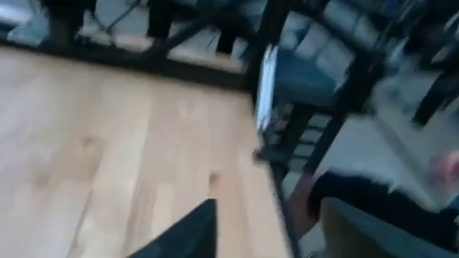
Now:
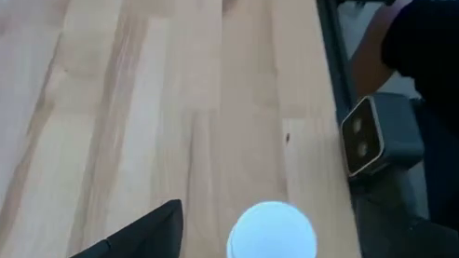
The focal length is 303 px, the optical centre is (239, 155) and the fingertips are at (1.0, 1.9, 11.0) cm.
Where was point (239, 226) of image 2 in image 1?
out of view
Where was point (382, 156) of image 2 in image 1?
out of view
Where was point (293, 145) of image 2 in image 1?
out of view
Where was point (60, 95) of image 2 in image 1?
[91, 239]
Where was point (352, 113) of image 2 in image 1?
out of view
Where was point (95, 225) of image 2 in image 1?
out of view
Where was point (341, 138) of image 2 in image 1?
out of view
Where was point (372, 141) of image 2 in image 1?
out of view
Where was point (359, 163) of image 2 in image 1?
out of view
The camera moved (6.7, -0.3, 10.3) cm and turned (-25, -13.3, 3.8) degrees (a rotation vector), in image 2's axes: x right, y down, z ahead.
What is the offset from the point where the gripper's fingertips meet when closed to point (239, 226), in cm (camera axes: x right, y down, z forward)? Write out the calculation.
In image 1: out of view, so can't triangulate
Depth by eye: about 12.8 cm
Right of the camera = (x - centre x) * depth / focal length = (239 - 239) * 12.8 / 303 = 0.0 cm
Down from the camera = (y - centre y) * depth / focal length = (226 - 155) * 12.8 / 303 = 3.0 cm
Offset = (right, down, depth) - fingertips = (0.0, 3.0, 12.8) - (1.0, 1.9, 11.0) = (-1.0, 1.1, 1.8) cm
Between the fingers? maybe
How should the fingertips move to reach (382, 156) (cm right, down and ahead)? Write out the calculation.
In image 1: out of view, so can't triangulate
Depth by eye: about 16.9 cm
Right of the camera = (x - centre x) * depth / focal length = (382 - 239) * 16.9 / 303 = 8.0 cm
Down from the camera = (y - centre y) * depth / focal length = (156 - 155) * 16.9 / 303 = 0.1 cm
Offset = (right, down, depth) - fingertips = (8.0, 0.1, 16.9) - (1.0, 1.9, 11.0) = (7.0, -1.8, 5.9) cm
Between the fingers? no
